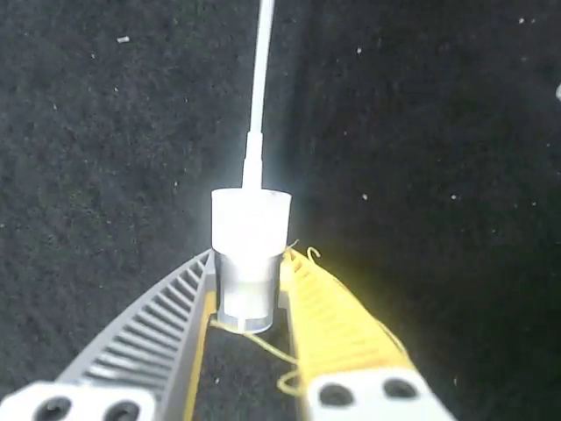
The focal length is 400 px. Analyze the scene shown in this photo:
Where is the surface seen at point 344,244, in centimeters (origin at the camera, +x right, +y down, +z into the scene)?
(2.3, 1.3, 12.7)

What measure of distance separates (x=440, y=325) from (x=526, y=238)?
38 mm

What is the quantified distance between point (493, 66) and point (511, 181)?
0.04 metres

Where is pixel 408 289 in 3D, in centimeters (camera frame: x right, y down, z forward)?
(4.4, 2.7, 12.6)

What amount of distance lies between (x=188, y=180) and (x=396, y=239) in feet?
0.23

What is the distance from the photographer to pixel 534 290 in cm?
12.5

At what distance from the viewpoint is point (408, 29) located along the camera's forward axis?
12.3cm

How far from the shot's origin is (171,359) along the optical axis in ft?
0.28

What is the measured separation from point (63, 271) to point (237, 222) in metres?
0.07

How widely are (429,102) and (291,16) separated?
5.0 centimetres

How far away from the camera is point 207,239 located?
0.431 feet

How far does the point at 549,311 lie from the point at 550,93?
67 millimetres

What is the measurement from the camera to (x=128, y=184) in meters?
0.13

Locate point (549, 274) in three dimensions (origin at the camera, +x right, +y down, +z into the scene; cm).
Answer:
(8.6, 2.2, 12.4)

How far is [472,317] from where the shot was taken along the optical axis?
0.415 ft

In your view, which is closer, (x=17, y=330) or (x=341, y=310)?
(x=341, y=310)

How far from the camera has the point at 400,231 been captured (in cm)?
12.4

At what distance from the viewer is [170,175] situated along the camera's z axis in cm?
13.0

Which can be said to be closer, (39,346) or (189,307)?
(189,307)

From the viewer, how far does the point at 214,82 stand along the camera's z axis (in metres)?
0.13

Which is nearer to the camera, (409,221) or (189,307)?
(189,307)
